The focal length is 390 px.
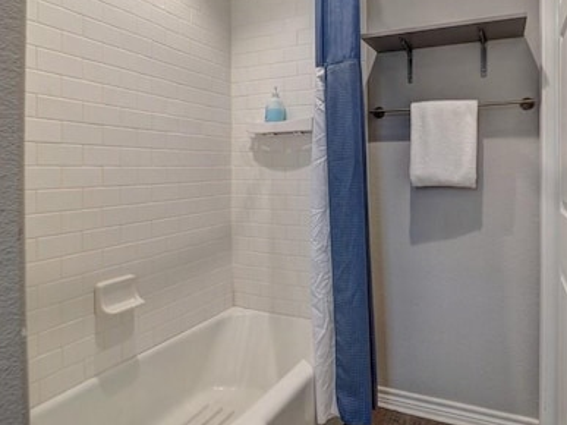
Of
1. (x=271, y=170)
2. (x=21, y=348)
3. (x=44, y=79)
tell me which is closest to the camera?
(x=21, y=348)

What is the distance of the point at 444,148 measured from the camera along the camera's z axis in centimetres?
160

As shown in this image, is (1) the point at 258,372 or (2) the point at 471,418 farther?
(1) the point at 258,372

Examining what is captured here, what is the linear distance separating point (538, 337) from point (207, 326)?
157cm

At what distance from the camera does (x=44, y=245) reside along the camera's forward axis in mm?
1452

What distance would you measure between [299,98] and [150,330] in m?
1.31

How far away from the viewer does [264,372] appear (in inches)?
84.8

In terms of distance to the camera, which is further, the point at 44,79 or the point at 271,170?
the point at 271,170

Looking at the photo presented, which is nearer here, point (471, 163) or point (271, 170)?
point (471, 163)

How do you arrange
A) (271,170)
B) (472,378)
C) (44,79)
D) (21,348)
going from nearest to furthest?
(21,348)
(44,79)
(472,378)
(271,170)

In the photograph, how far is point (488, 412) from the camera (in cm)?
176

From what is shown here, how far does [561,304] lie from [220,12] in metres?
2.14

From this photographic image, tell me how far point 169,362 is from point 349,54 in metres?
1.59

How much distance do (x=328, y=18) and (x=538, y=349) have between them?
1.70 metres

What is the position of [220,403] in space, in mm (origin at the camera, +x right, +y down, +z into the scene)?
(-276, 892, 2016)

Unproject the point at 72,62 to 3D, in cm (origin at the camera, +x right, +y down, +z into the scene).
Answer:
(-76, -56, 146)

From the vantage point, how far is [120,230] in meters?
1.70

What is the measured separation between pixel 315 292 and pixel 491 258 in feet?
2.63

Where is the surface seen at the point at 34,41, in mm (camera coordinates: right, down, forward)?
(-823, -583, 1346)

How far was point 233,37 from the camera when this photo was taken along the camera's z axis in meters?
2.18

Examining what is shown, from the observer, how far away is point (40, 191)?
1417 mm

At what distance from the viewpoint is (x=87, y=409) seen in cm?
160

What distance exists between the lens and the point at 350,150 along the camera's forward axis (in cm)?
156
